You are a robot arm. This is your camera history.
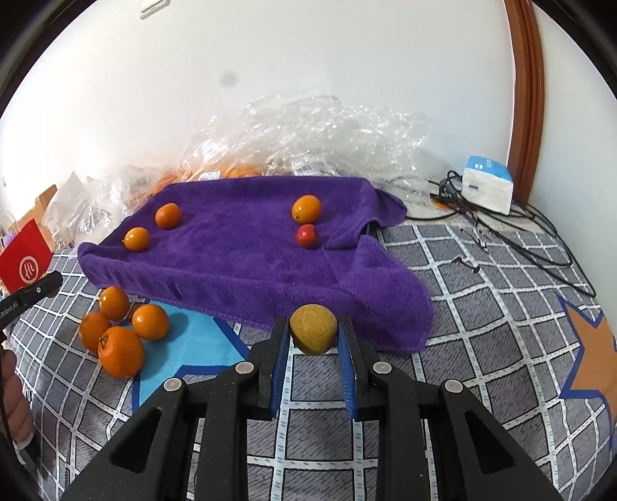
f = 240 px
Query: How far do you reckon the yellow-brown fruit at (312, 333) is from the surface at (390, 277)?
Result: 6.9 centimetres.
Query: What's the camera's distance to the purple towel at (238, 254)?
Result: 23.5 centimetres.
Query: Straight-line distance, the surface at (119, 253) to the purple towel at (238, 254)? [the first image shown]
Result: 17.7 centimetres.
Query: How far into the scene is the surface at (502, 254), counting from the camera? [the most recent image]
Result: 21.2 centimetres.
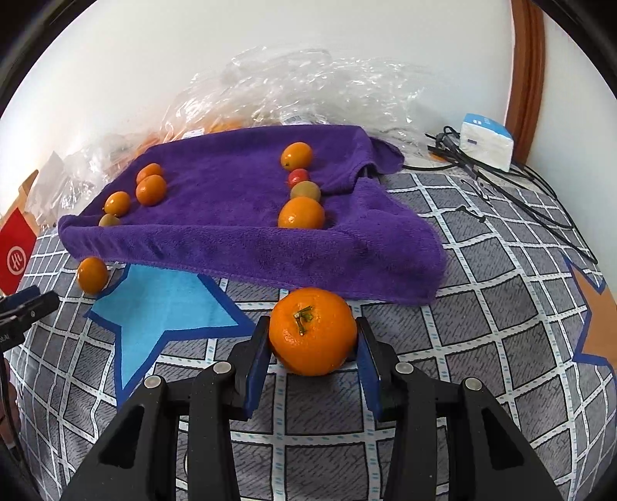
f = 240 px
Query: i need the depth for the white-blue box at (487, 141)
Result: 24.5 centimetres.
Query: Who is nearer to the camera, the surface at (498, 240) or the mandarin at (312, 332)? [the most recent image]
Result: The mandarin at (312, 332).
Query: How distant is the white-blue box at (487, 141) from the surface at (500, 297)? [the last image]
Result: 26.9 centimetres.
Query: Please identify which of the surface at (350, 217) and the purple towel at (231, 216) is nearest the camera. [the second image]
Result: The surface at (350, 217).
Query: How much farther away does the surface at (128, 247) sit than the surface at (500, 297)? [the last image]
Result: 3.1 centimetres.
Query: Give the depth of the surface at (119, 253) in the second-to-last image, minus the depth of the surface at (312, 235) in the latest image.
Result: 10.9 centimetres.
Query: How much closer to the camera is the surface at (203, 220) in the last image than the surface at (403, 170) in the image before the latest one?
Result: 15.6 centimetres.
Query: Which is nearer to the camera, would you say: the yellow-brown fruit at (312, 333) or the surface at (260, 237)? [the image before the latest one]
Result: The yellow-brown fruit at (312, 333).
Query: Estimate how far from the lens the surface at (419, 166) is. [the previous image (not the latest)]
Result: 34.5 centimetres.
